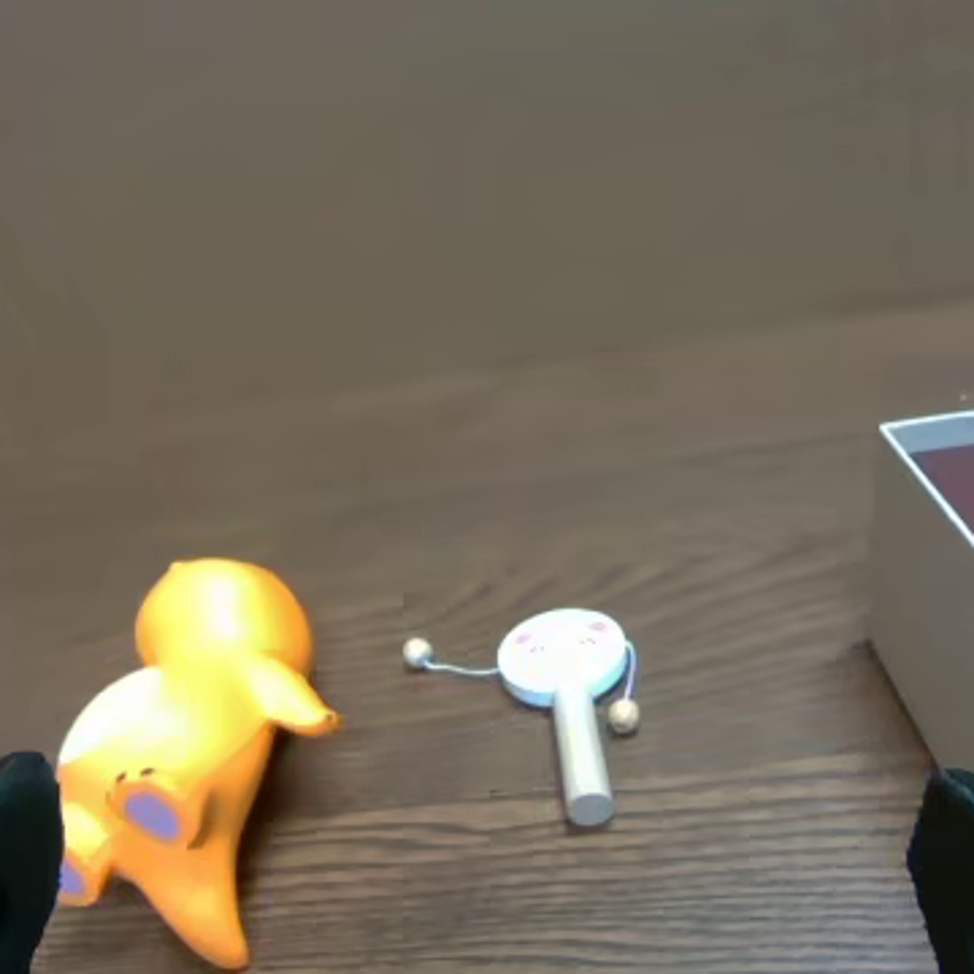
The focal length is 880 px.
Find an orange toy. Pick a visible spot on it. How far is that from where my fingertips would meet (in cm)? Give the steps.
Where the fingertips would meet: pixel (486, 800), depth ≈ 9.5 cm
Orange toy: pixel (160, 761), depth ≈ 24.3 cm
Ahead = object depth - fingertip depth = 24.3 - 9.5 = 14.8 cm
Right of the fingertips ≈ -9.2 cm
Down from the fingertips ≈ 4.2 cm
Straight-line distance = √(ahead² + right² + down²) = √(14.8² + (-9.2)² + 4.2²) = 17.9 cm
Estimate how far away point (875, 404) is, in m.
0.473
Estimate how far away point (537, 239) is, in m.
0.564
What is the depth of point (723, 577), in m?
0.374
